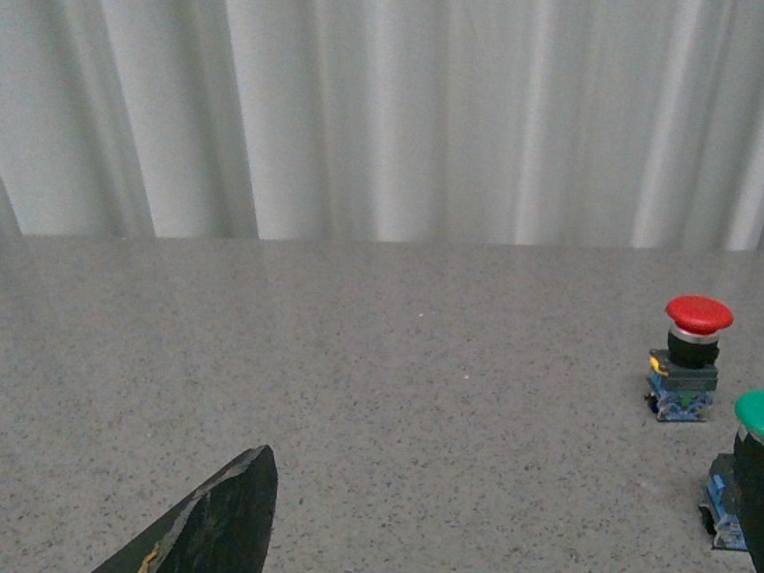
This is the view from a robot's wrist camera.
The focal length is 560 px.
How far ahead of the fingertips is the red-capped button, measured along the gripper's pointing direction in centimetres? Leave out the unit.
21.4
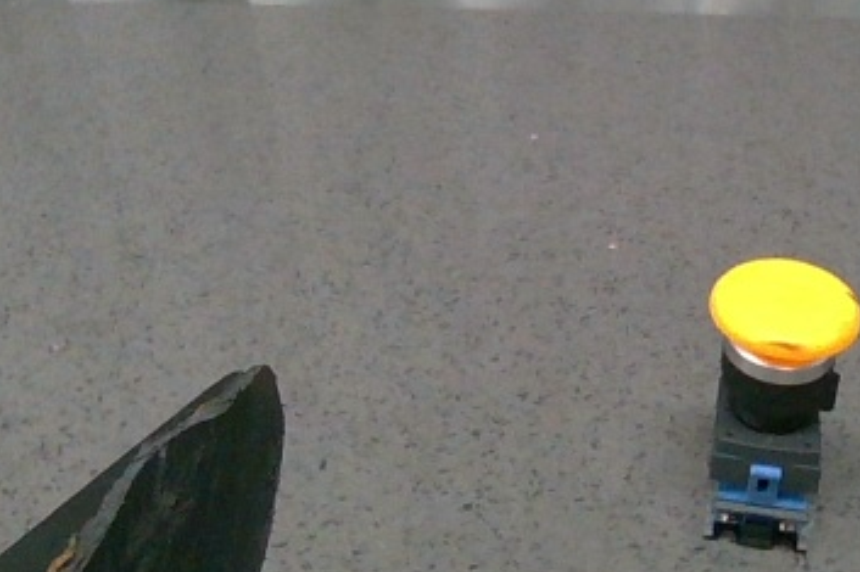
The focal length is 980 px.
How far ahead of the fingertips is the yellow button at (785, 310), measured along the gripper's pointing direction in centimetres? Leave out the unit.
12.0
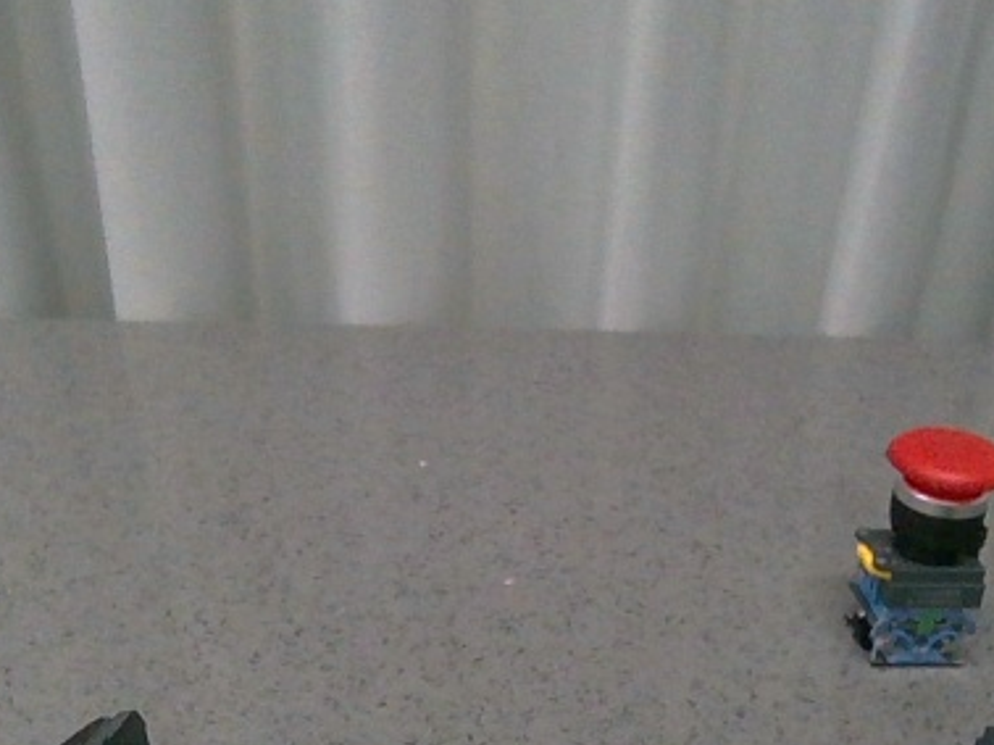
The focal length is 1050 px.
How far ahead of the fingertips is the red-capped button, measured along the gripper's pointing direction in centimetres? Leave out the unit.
21.5
